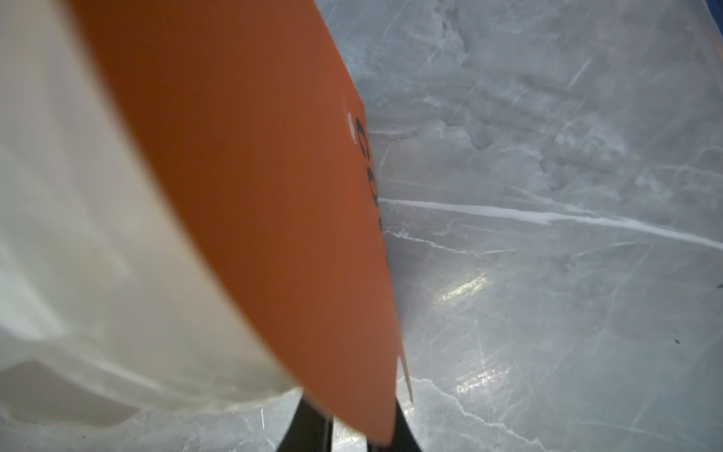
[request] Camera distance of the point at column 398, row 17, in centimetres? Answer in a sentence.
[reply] The depth of the point at column 398, row 17 is 13.2 centimetres.
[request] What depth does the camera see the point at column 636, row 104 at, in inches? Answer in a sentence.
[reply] From the viewpoint of this photo, the point at column 636, row 104 is 4.7 inches away.
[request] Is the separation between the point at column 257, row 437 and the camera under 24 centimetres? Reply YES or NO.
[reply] YES
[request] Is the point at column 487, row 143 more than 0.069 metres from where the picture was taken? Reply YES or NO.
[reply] YES
